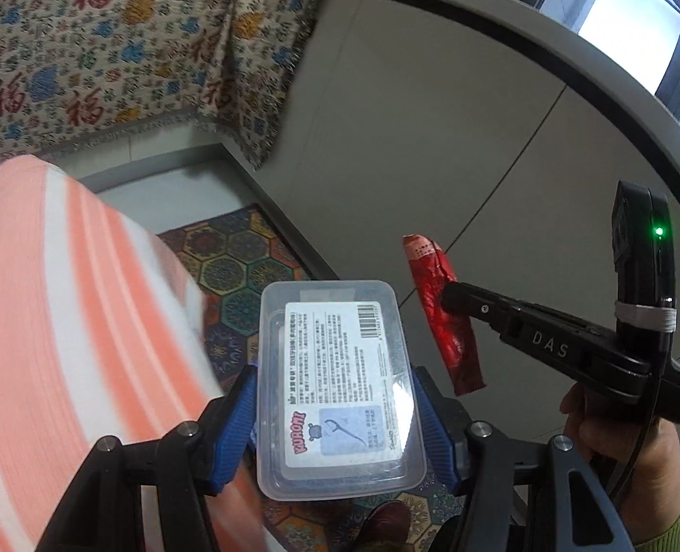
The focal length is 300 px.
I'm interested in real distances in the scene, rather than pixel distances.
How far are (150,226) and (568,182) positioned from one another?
0.977 meters

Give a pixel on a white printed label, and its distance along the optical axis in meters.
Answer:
[339,388], 0.099 meters

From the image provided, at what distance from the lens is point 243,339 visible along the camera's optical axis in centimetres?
64.2

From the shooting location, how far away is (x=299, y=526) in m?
0.414

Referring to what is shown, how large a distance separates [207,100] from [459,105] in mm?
712

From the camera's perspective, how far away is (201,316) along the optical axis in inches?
11.40

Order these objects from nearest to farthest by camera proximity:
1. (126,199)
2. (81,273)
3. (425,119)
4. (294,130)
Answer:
(81,273)
(425,119)
(294,130)
(126,199)

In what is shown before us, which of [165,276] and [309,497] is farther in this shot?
[165,276]

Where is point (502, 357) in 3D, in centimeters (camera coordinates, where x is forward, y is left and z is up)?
(45.8, -29.4, -14.2)

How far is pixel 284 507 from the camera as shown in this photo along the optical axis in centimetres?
43.2

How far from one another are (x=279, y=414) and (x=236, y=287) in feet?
2.231

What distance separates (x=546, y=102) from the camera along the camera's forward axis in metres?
0.273

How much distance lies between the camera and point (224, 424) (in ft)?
0.244

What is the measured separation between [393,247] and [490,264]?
0.648 feet

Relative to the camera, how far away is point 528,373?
16.68 inches

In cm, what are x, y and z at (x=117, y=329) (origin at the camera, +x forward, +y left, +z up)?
(13.8, 13.4, -3.1)

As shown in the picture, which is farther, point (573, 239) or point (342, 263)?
point (342, 263)

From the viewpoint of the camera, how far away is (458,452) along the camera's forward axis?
6.3 centimetres
